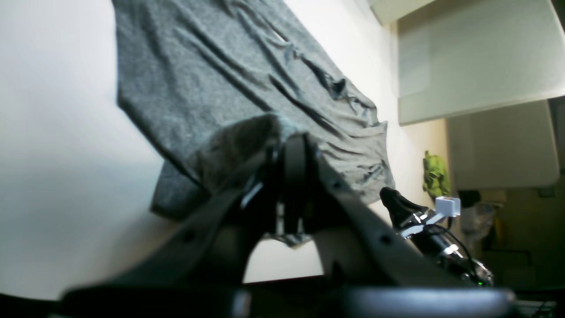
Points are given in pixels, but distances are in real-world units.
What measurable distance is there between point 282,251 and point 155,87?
279 mm

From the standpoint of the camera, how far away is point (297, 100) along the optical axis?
16.60 inches

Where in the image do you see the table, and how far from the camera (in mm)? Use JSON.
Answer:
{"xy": [53, 133], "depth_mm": 201}

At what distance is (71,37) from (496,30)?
101.6 cm

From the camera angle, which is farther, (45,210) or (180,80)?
(180,80)

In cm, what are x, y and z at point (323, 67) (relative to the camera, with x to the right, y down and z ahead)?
(7.6, -19.9, 50.6)

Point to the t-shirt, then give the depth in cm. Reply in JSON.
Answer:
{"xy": [220, 66], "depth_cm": 32.0}

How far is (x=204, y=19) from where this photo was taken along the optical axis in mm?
315

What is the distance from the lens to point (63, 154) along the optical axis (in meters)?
0.204

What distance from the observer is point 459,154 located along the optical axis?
5.436 ft

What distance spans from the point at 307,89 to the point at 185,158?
0.944ft

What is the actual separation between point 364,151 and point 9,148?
0.604m

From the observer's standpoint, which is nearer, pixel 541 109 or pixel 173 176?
pixel 173 176

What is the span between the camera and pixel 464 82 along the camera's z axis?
75.2 centimetres

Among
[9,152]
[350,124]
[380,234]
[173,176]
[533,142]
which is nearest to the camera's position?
[380,234]

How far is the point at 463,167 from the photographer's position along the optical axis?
5.360 ft

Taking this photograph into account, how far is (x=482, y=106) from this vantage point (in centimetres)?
71.1

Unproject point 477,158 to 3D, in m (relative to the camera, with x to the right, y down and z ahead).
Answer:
(1.274, -0.022, 1.593)

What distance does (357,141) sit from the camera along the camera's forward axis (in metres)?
0.599
